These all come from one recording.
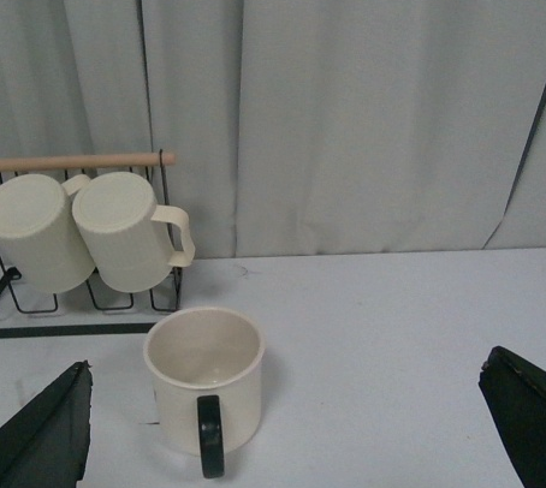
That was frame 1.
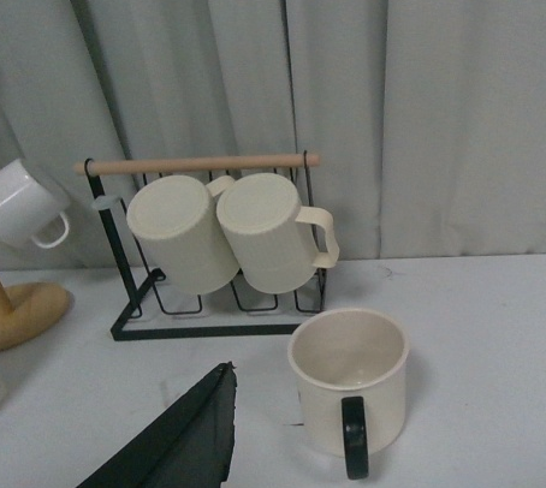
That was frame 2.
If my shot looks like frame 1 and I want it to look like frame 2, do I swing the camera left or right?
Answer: Left
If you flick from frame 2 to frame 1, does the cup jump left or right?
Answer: Left
